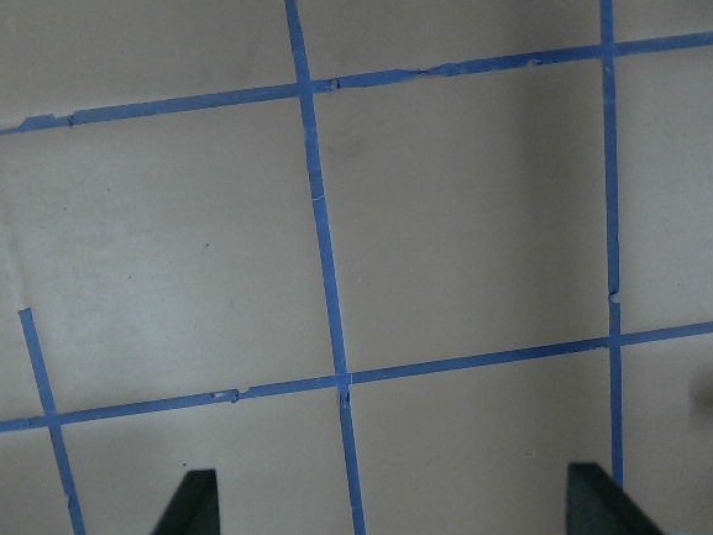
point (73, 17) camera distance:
42 cm
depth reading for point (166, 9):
42 cm
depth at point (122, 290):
46 cm
